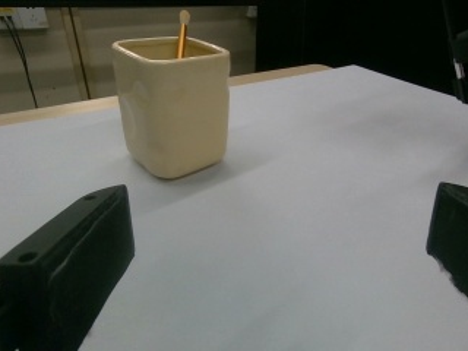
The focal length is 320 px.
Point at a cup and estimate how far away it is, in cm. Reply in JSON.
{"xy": [173, 106], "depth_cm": 25.2}
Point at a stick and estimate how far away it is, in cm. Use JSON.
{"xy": [182, 32], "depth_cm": 30.5}
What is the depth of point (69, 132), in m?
0.362
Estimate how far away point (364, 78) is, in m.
0.628
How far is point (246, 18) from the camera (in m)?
1.754
